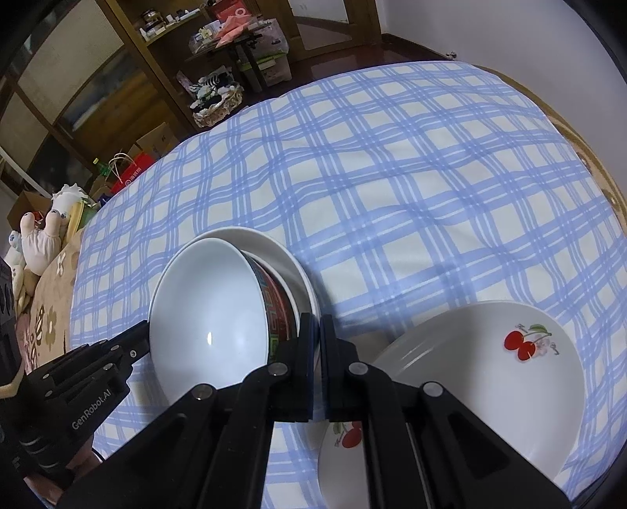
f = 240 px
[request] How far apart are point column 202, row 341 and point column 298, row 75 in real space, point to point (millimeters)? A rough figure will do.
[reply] Around 1714 millimeters.
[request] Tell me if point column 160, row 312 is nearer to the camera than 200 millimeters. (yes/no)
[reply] Yes.
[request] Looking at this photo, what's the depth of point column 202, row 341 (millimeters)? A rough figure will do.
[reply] Around 162 millimeters.
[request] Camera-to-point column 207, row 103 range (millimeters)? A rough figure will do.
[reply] Around 913 millimeters.
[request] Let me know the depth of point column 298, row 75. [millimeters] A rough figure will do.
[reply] Around 1276 millimeters.
